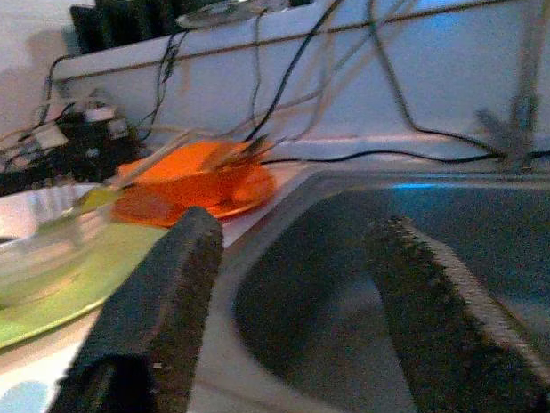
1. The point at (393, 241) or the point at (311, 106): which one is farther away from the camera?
point at (311, 106)
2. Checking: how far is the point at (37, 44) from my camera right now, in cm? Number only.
76.7
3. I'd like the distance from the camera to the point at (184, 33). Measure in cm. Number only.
59.7
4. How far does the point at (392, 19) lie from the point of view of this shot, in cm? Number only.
46.3
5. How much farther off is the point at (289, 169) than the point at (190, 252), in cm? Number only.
48.7
